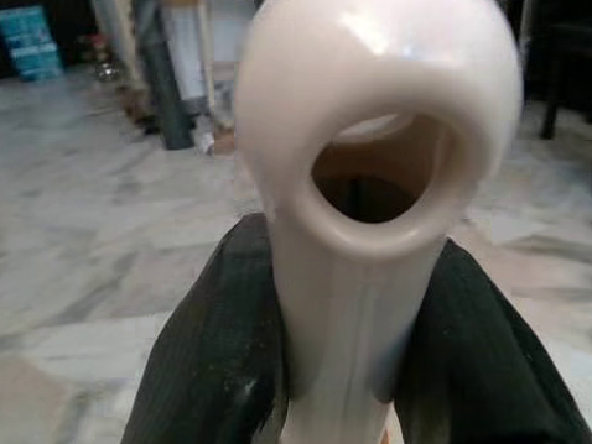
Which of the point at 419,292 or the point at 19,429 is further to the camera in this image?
the point at 19,429

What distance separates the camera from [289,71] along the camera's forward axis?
0.200ft

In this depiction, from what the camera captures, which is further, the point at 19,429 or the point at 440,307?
the point at 19,429

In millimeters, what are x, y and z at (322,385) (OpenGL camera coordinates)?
(4, -24, -77)

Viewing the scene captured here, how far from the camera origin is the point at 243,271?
0.072 meters

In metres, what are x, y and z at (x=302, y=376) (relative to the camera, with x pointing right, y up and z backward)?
(0.001, -0.023, -0.077)

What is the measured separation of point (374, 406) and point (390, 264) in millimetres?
34

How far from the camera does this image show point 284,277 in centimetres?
6.4

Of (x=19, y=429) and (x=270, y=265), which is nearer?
(x=270, y=265)

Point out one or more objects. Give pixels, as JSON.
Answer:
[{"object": "handle", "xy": [375, 210]}]

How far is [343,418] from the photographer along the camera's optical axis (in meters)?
0.083

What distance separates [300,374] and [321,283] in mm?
21

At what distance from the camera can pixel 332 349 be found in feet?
0.229

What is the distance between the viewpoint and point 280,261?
6.3 centimetres

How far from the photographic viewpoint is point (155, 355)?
0.261 feet

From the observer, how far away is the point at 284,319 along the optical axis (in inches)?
2.73
